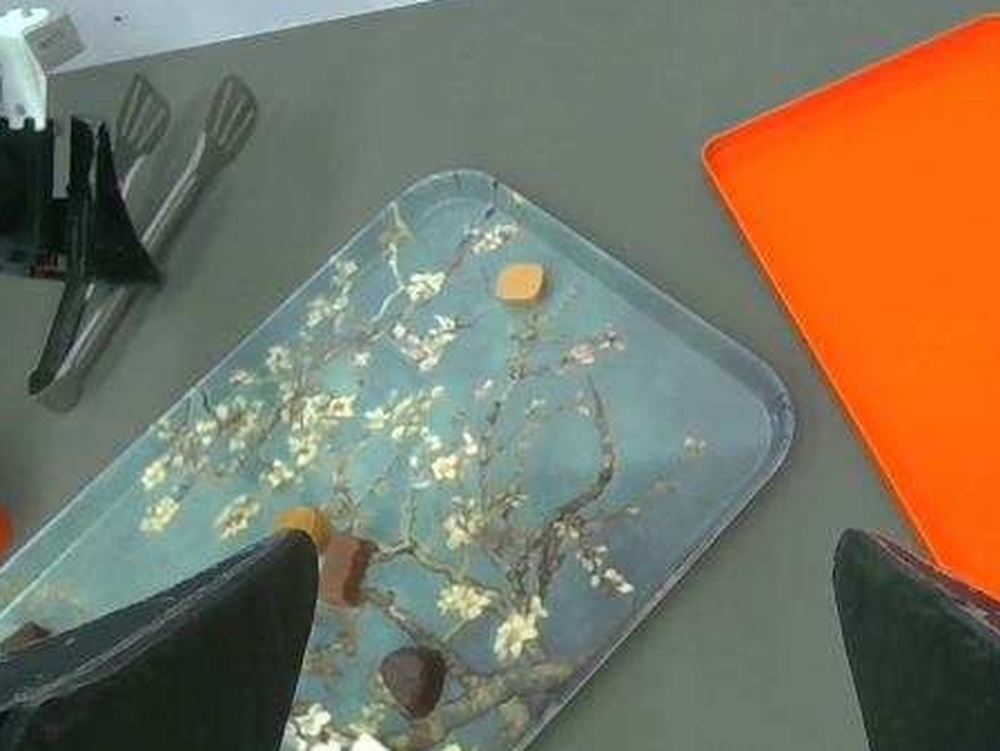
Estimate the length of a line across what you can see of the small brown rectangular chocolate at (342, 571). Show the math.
True span ≈ 3.6 cm
Edge pixels: (335, 602), (352, 535)
Span in pixels = √((352 − 335)² + (602 − 535)²) = 69 px
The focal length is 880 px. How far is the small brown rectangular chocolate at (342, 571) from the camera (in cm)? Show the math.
Distance = focal length × true span / span in pixels = 880 × 3.6 / 69 = 45.9 cm
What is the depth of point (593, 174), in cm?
55.5
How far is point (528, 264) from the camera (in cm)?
51.9
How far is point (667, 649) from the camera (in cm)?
41.5
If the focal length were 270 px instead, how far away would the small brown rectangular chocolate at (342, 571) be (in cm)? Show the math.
Distance = focal length × true span / span in pixels = 270 × 3.6 / 69 = 14.1 cm
